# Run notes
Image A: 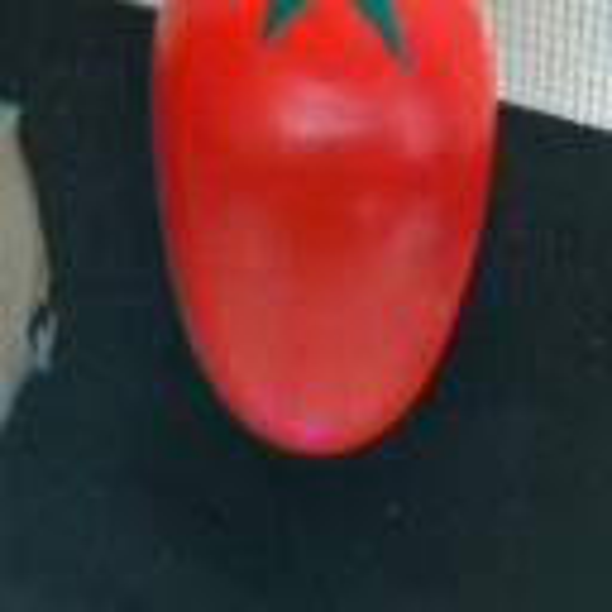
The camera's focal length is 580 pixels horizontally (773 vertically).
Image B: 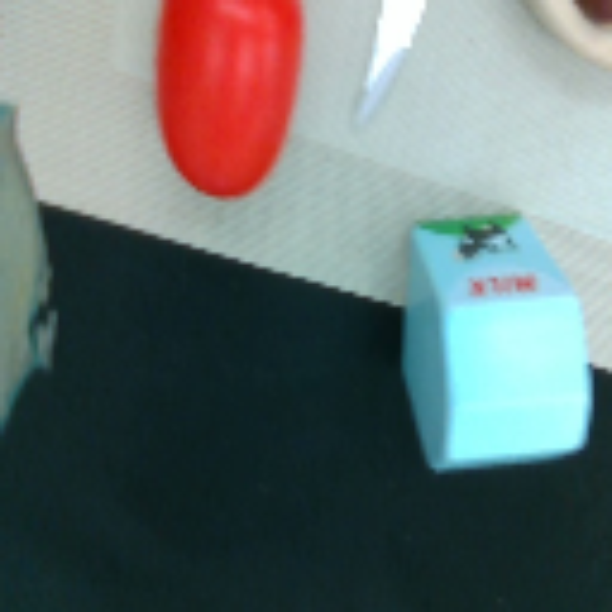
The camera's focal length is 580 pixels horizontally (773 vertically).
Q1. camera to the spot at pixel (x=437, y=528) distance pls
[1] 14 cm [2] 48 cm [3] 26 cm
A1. [3] 26 cm

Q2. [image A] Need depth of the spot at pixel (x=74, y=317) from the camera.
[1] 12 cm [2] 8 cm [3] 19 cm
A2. [1] 12 cm

